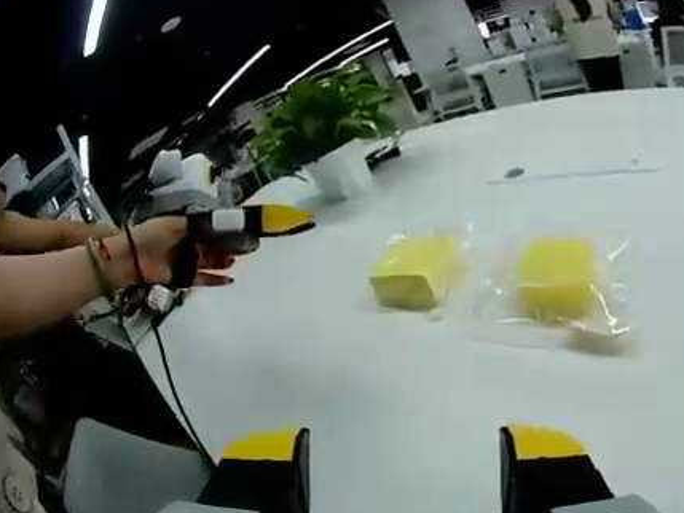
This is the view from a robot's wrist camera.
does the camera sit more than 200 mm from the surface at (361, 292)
yep

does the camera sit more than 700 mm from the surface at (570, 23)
yep

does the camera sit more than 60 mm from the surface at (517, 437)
yep

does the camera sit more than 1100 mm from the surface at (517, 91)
yep

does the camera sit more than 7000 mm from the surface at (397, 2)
nope

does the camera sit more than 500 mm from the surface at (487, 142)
yep

